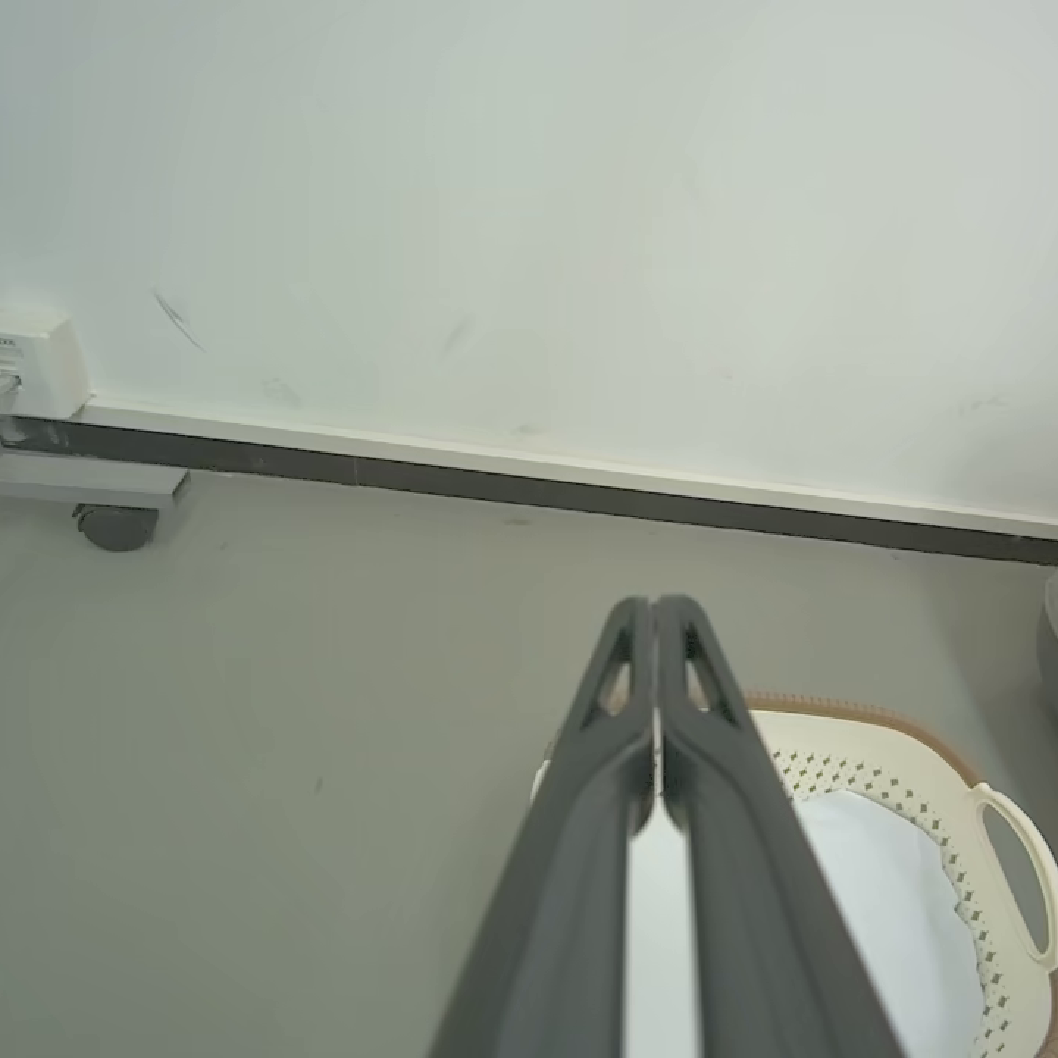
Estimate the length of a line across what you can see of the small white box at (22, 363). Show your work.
Real size ≈ 9.9 cm
Endpoints: (22, 310), (22, 415)
Size in pixels = 415 - 310 = 105 px
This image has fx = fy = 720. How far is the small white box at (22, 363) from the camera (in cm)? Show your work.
Depth = focal length × real size / size in pixels = 720 × 9.9 / 105 = 67.9 cm
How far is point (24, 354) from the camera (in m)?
0.641
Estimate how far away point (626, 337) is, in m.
0.712
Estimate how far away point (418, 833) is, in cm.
52.8
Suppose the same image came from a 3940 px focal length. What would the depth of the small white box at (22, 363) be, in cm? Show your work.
Depth = focal length × real size / size in pixels = 3940 × 9.9 / 105 = 371.5 cm
